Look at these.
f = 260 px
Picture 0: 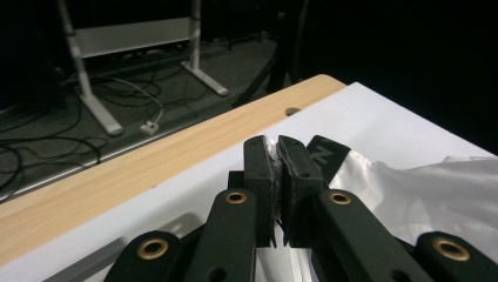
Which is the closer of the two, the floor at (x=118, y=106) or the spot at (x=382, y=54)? The spot at (x=382, y=54)
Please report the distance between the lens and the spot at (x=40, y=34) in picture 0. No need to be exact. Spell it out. One hundred one centimetres
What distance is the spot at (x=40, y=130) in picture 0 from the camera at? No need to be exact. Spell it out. One hundred twenty-nine centimetres
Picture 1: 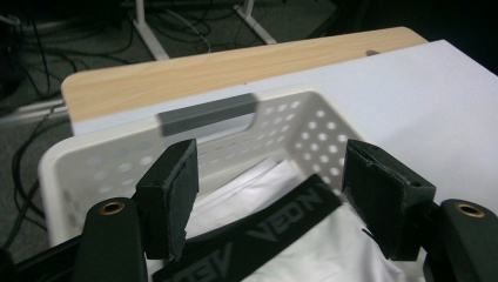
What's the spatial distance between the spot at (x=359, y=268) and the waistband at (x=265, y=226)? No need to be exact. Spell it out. Eight centimetres
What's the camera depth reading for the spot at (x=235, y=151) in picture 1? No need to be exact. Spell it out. Twenty-four centimetres
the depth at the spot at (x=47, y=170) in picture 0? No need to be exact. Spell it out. One hundred thirteen centimetres
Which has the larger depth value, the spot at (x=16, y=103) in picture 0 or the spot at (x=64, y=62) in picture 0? The spot at (x=64, y=62) in picture 0
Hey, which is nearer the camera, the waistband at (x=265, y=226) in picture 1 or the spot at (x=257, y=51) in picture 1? The waistband at (x=265, y=226) in picture 1
